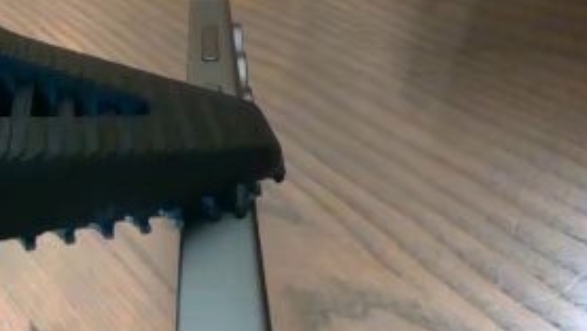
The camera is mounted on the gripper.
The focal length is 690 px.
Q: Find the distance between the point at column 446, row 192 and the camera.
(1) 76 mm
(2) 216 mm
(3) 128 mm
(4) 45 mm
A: 2
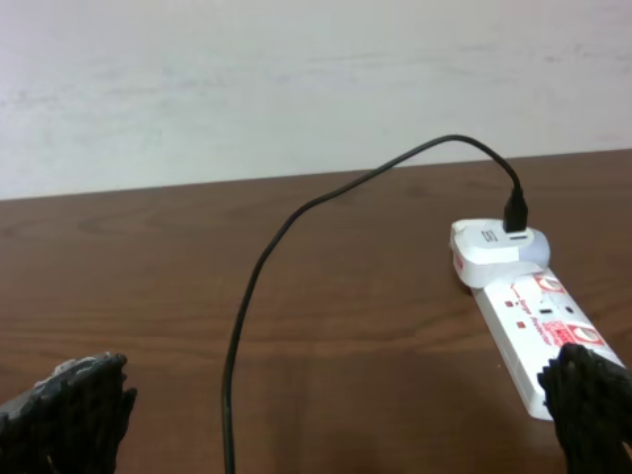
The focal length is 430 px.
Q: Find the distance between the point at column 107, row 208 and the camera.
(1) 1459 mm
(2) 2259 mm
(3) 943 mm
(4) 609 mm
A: 4
